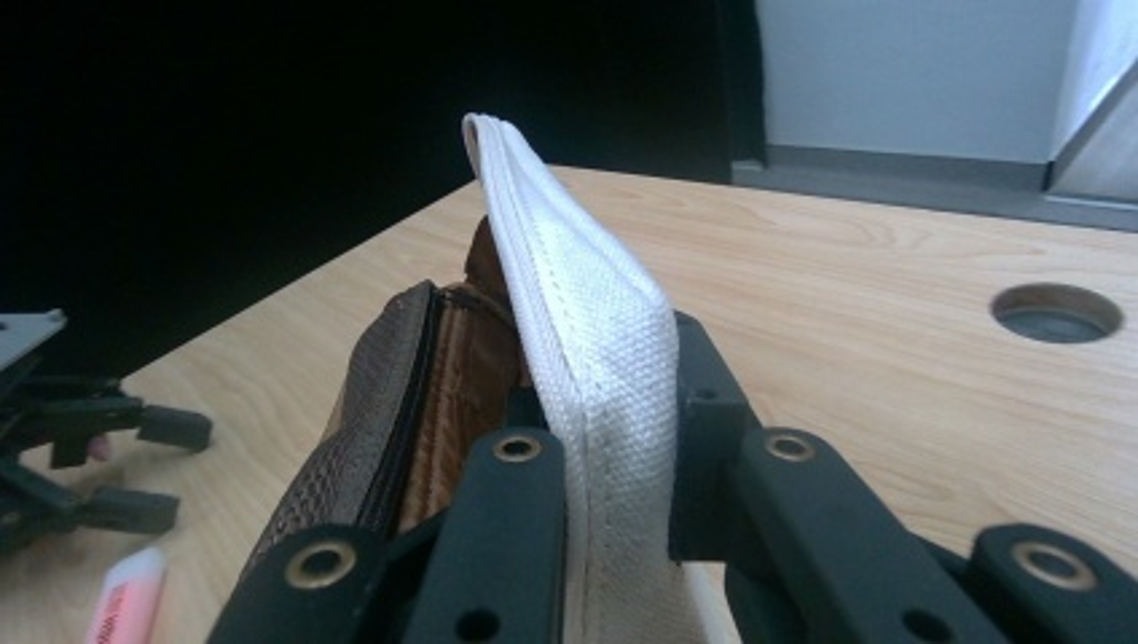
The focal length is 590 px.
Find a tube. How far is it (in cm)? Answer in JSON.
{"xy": [127, 591], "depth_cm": 27.6}
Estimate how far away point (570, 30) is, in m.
1.21
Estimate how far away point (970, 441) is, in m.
0.24
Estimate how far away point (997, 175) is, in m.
1.48
